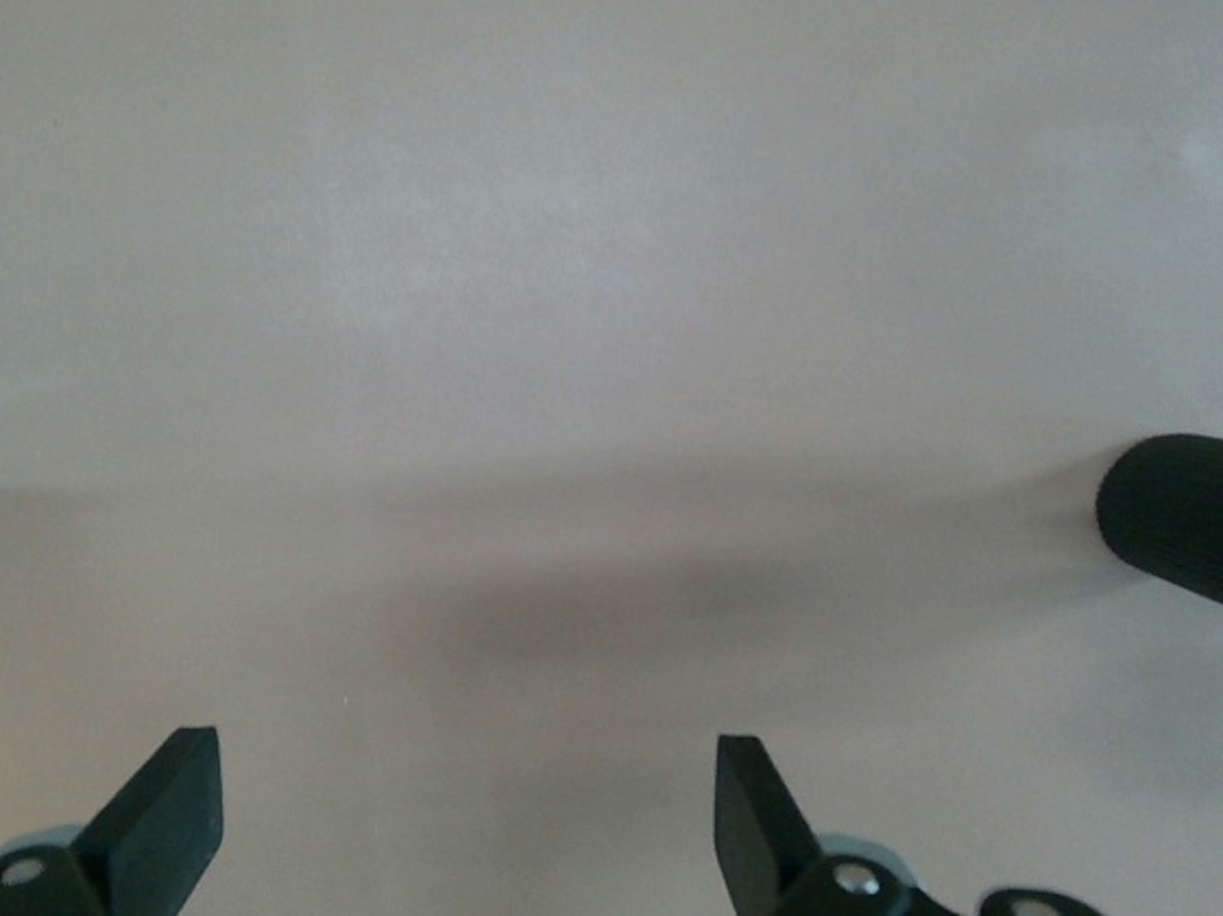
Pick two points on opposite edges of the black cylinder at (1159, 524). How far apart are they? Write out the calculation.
True span ~ 9.1 cm
Endpoints: (1159, 437), (1159, 576)
Span in pixels = 576 - 437 = 139 px
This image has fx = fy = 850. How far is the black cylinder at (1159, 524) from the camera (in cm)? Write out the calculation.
Distance = focal length * true span / span in pixels = 850 * 9.1 / 139 = 55.6 cm
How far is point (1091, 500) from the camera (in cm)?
55.9
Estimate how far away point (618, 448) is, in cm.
55.6
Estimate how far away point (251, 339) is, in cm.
54.7
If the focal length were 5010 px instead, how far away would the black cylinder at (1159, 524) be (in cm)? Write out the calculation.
Distance = focal length * true span / span in pixels = 5010 * 9.1 / 139 = 328.0 cm
